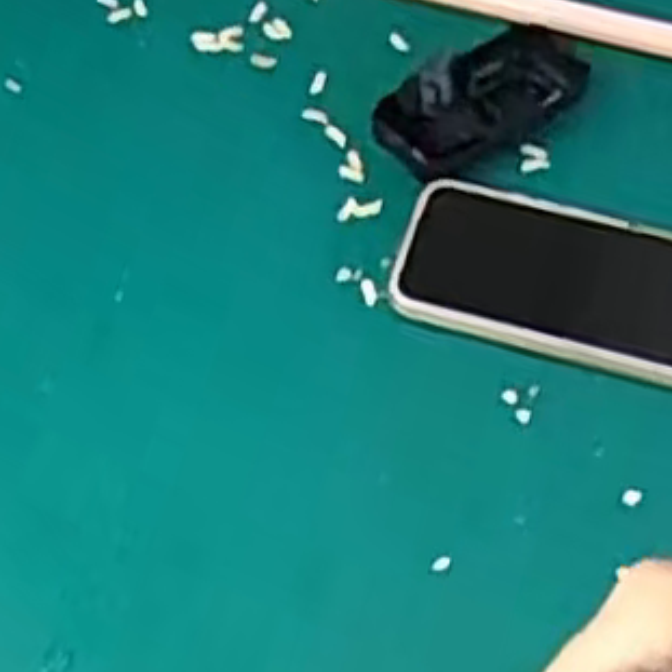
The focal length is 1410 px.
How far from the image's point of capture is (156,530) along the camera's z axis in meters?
0.59

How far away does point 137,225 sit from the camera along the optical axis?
2.230 feet

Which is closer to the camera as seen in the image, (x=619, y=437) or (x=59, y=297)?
(x=619, y=437)

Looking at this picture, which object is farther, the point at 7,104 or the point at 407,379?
the point at 7,104

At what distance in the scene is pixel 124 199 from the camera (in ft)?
2.28

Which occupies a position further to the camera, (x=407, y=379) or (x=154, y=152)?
(x=154, y=152)

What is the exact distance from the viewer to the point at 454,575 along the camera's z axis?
57.6 centimetres

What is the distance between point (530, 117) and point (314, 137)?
0.11 metres

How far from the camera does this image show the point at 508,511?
59.1 centimetres

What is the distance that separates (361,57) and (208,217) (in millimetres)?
128

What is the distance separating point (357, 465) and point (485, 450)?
0.180ft

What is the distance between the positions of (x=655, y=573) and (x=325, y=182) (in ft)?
1.28

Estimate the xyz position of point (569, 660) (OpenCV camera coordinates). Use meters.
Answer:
(0.055, 0.077, 0.336)

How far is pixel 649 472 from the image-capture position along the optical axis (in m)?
0.59

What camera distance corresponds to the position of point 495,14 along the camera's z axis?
0.74 meters

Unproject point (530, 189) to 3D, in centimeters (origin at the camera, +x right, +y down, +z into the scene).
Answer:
(9.2, -7.0, 67.7)

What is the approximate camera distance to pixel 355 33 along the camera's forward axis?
2.446 ft

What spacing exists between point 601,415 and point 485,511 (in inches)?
2.63

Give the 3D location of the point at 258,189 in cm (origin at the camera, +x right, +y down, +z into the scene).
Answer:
(-3.8, -7.2, 68.8)

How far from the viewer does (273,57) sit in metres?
0.74

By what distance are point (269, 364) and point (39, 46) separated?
0.769 ft
